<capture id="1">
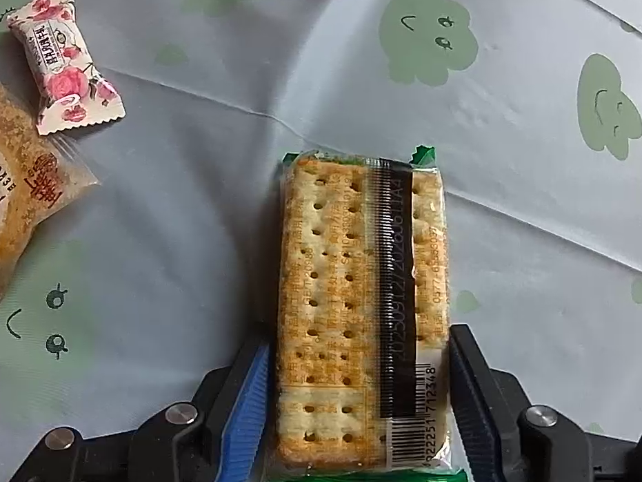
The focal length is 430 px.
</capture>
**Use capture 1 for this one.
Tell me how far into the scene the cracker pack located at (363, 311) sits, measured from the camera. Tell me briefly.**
4.2 inches, roughly.

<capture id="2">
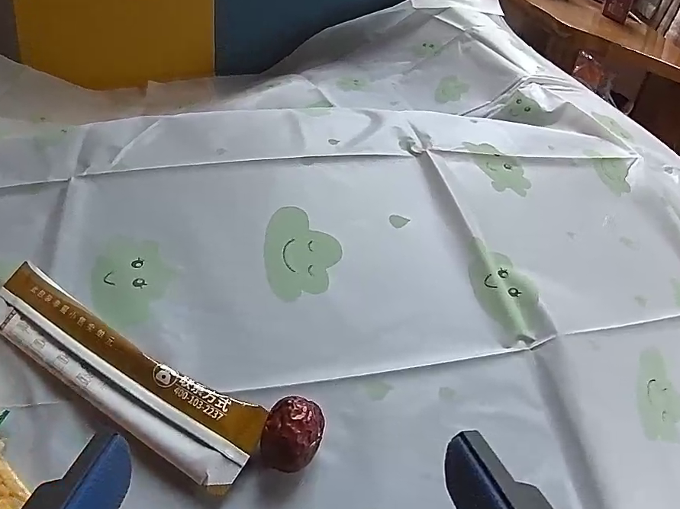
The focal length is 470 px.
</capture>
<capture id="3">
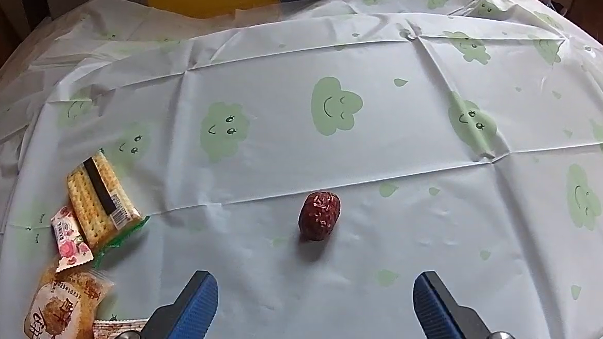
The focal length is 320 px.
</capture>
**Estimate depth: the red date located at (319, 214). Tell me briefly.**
It's about 7.8 inches away.

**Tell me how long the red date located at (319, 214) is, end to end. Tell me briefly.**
Maybe 1.3 inches.

